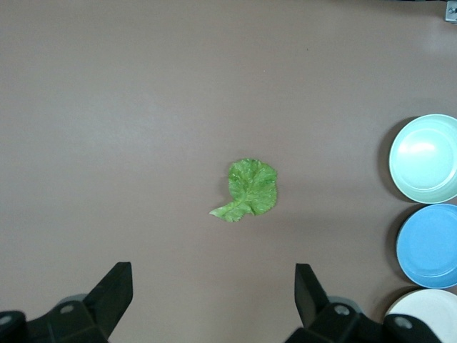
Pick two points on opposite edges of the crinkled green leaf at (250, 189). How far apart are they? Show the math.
True span ≈ 14.4 cm
Opposite edges: (237, 221), (263, 162)
Span in the image = √((263 - 237)² + (221 - 162)²) = 64 px
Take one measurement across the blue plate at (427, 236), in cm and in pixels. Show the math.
True span ≈ 18.8 cm
Opposite edges: (426, 206), (426, 286)
Span in the image = 286 - 206 = 80 px
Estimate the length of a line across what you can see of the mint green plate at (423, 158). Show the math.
True span ≈ 19.0 cm
Opposite edges: (423, 116), (423, 202)
Span in the image = 202 - 116 = 86 px
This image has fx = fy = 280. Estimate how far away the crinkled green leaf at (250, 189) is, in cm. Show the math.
Distance from the camera = focal length · true span / span in the image = 280 · 14.4 / 64 = 63.0 cm
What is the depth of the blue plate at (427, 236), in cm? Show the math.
Distance from the camera = focal length · true span / span in the image = 280 · 18.8 / 80 = 65.8 cm
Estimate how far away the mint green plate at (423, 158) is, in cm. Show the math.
Distance from the camera = focal length · true span / span in the image = 280 · 19.0 / 86 = 61.9 cm
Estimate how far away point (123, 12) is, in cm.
59.7
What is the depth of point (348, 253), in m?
0.65
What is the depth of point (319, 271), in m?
0.65
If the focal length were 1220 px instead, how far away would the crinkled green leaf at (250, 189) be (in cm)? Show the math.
Distance from the camera = focal length · true span / span in the image = 1220 · 14.4 / 64 = 274.5 cm
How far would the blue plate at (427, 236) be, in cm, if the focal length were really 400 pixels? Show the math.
Distance from the camera = focal length · true span / span in the image = 400 · 18.8 / 80 = 94.0 cm
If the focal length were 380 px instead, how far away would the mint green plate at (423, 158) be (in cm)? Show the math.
Distance from the camera = focal length · true span / span in the image = 380 · 19.0 / 86 = 84.0 cm
